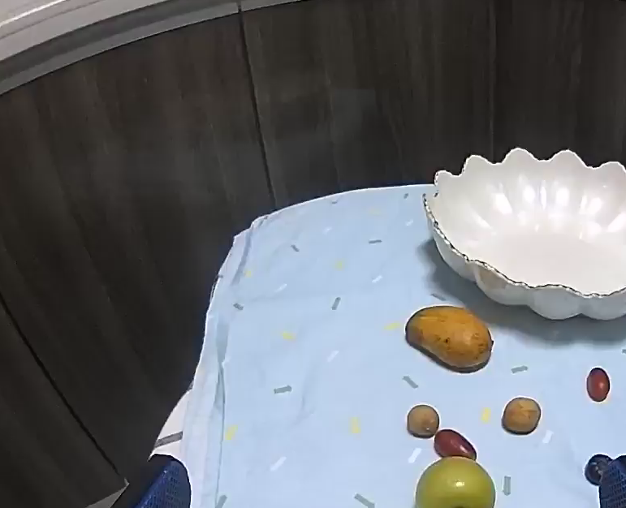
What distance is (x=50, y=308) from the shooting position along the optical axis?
58.5cm

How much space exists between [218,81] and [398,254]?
30.8 cm

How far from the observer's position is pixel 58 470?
670 millimetres

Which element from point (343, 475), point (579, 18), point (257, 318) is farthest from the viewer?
point (579, 18)

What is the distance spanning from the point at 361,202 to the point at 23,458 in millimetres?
630

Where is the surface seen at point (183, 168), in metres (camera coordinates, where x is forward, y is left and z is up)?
(0.614, 0.166, 0.110)

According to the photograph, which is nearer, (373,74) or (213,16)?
(213,16)

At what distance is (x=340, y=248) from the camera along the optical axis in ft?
1.794

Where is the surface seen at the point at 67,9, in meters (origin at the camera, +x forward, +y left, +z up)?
(0.442, 0.270, 0.265)

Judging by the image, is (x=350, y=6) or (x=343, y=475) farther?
(x=350, y=6)

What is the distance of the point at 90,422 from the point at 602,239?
2.428 feet

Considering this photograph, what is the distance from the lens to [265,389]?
0.387 meters

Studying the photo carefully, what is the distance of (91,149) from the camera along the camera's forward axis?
542 millimetres

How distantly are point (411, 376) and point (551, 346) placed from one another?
12.4 centimetres

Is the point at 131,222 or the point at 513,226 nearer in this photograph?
the point at 513,226

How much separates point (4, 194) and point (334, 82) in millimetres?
451

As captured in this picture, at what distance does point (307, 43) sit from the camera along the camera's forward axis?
0.622m

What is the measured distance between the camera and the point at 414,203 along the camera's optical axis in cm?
61.3

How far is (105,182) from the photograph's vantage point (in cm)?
56.8

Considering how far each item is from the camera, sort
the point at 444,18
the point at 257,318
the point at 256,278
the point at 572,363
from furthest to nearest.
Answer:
the point at 444,18 → the point at 256,278 → the point at 257,318 → the point at 572,363

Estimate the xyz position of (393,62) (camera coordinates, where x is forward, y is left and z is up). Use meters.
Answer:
(0.700, -0.110, 0.288)

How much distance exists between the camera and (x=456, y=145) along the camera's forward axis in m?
0.832

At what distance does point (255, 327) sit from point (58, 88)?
13.94 inches
